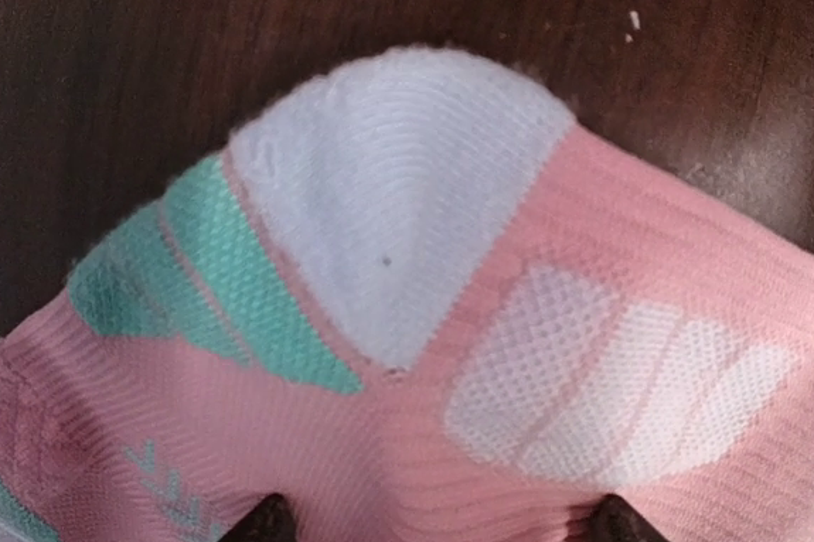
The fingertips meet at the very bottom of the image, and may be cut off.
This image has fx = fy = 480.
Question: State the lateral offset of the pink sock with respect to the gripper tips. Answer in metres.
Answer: It's 0.004m left.

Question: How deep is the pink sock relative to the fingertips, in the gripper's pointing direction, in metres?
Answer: 0.008m ahead.

